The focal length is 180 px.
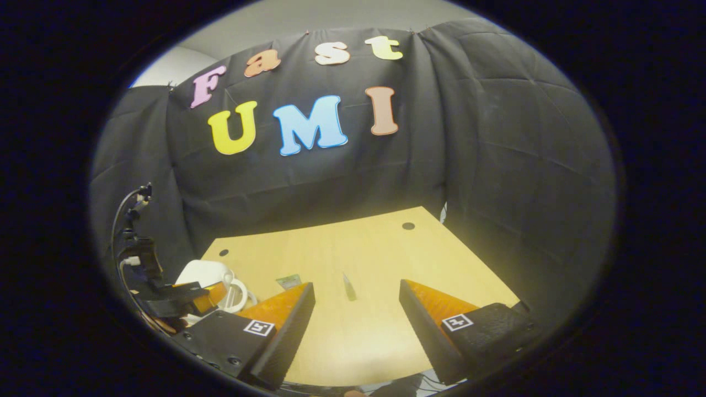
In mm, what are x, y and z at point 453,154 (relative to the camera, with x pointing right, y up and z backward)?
(543, 301, -826)

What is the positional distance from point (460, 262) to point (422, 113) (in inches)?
36.20

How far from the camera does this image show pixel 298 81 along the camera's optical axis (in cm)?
78.7

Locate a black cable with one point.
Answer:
(115,220)

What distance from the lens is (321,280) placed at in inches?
19.35

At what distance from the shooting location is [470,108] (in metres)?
0.65

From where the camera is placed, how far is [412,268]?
49.0cm

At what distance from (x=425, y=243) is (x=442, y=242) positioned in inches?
2.51

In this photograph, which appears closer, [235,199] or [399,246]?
[399,246]

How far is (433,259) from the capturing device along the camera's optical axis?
1.660ft

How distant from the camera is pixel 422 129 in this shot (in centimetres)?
90.9

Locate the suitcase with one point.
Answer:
(207,275)

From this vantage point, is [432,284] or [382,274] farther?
[382,274]

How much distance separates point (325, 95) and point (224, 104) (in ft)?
2.16

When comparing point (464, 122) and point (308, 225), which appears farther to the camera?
point (308, 225)

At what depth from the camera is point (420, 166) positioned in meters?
0.97

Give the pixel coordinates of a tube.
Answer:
(349, 287)

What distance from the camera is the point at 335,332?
0.32 metres

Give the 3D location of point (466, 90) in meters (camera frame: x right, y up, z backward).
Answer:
(0.609, 0.690, -0.628)

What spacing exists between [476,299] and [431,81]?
1264 millimetres
